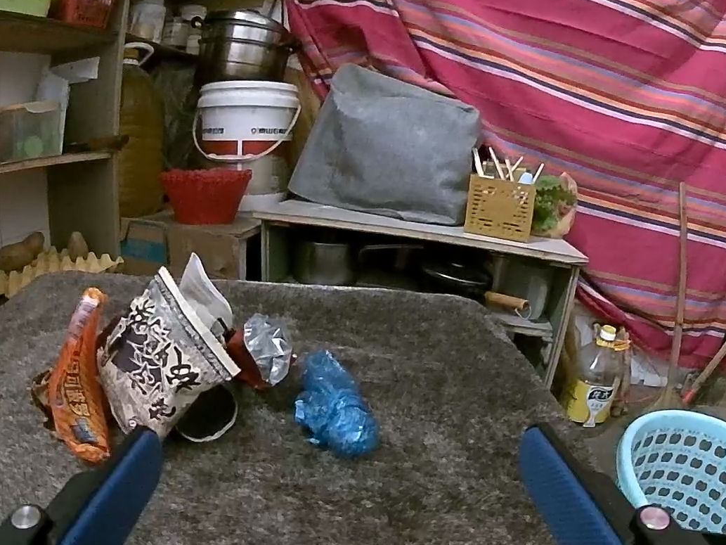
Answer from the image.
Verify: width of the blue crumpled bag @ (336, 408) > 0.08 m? No
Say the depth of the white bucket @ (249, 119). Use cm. 108.7 cm
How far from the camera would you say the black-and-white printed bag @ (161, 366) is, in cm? 27.3 cm
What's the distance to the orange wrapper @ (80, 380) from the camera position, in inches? 11.6 in
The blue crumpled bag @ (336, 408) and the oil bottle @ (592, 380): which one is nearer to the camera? The blue crumpled bag
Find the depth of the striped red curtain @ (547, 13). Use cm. 96.3 cm
